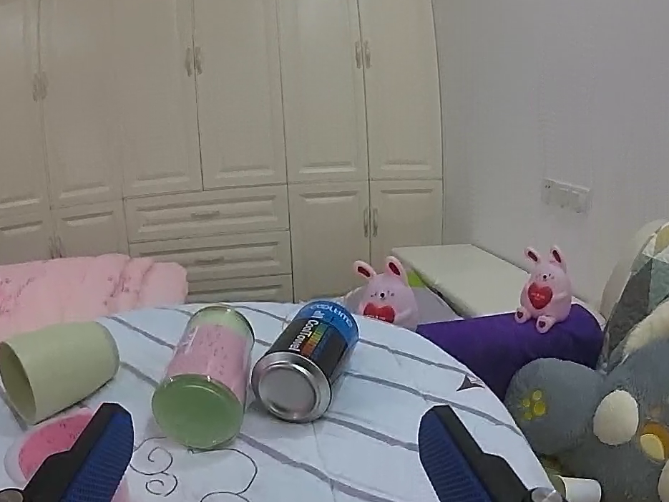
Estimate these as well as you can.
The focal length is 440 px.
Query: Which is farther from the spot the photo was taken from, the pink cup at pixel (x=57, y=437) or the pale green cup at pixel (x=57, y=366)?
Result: The pale green cup.
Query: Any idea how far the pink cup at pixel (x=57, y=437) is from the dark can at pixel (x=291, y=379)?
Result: 170 millimetres.
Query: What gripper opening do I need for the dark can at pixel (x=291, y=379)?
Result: 54 millimetres.
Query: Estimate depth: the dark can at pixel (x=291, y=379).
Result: 323 millimetres.
